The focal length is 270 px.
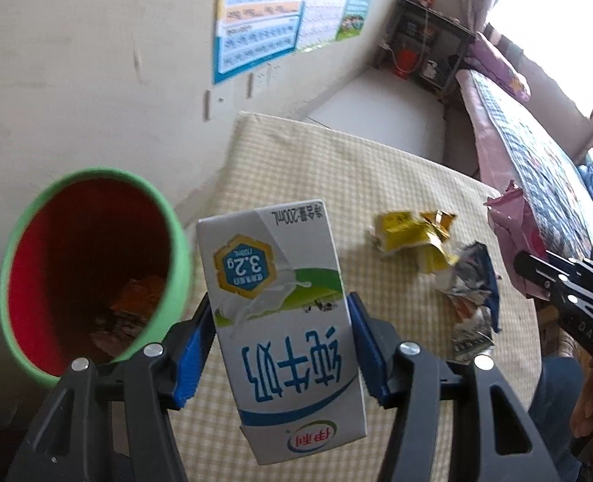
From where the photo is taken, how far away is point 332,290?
0.10m

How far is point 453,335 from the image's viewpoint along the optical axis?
0.838 feet

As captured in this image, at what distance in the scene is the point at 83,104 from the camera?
26.2 cm

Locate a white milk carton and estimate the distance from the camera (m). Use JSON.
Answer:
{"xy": [280, 305], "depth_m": 0.095}

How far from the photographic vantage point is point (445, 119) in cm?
158.2

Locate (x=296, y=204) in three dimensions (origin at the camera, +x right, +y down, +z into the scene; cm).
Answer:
(0.0, -1.4, 10.2)

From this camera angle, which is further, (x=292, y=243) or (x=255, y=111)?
(x=255, y=111)

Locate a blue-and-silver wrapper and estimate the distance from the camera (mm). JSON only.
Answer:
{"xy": [474, 297], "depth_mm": 248}

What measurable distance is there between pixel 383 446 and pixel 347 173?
0.34m

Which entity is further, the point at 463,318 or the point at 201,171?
the point at 201,171

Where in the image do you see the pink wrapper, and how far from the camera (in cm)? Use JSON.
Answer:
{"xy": [509, 218], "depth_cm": 15.3}

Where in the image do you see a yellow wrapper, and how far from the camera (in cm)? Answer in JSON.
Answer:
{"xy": [414, 236], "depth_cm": 27.9}

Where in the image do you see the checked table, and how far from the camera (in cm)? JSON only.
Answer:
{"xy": [327, 167], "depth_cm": 35.8}

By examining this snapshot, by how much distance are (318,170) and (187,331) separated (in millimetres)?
299

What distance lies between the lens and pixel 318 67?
982 mm

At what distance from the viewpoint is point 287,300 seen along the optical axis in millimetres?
96

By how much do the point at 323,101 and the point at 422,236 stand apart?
125.9 cm

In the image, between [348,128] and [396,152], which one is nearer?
[396,152]

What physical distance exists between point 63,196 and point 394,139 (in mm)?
1409

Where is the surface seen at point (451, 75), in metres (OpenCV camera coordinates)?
(1.317, -1.349, 1.605)

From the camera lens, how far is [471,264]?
0.25 m

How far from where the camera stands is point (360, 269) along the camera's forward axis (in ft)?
0.94
